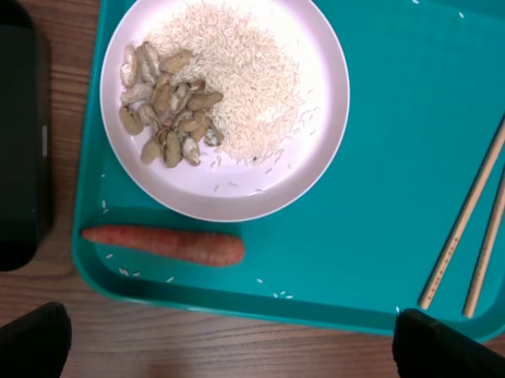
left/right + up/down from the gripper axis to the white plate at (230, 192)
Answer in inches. 0.1 to the left, 2.1 down
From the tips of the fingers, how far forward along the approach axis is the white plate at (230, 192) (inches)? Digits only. 7.7
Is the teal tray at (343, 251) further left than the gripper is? no
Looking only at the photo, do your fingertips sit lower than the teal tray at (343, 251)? yes
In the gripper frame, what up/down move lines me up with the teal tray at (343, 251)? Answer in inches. 4.4 down
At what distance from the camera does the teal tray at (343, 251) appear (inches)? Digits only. 12.5
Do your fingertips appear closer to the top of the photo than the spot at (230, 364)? yes
